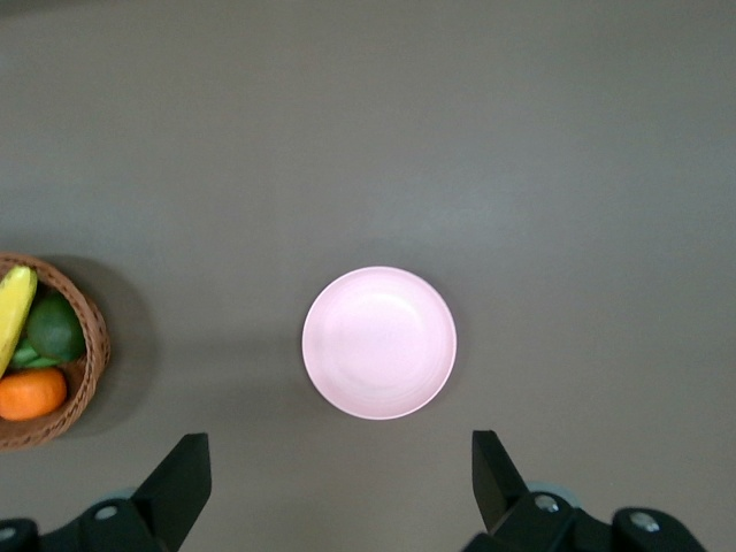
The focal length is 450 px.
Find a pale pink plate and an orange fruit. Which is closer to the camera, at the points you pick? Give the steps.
Pale pink plate: pixel (380, 339), depth: about 58.6 cm
Orange fruit: pixel (31, 393), depth: about 53.2 cm
Depths: 53.2 < 58.6
Answer: orange fruit
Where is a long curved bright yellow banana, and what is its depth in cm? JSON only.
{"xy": [18, 282], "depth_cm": 51.1}
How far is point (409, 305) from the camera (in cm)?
58.3
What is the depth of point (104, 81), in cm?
59.6
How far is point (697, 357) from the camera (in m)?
0.58
